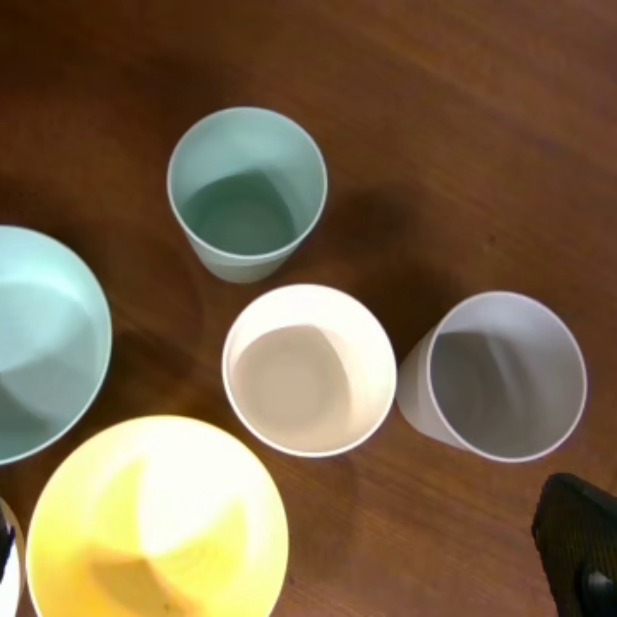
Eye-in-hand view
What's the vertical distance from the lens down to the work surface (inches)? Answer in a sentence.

It's 12.9 in up.

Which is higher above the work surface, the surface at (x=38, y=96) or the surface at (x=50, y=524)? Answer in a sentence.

It's the surface at (x=50, y=524).

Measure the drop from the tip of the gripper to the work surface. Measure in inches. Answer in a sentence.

I'd estimate 9.0 in.

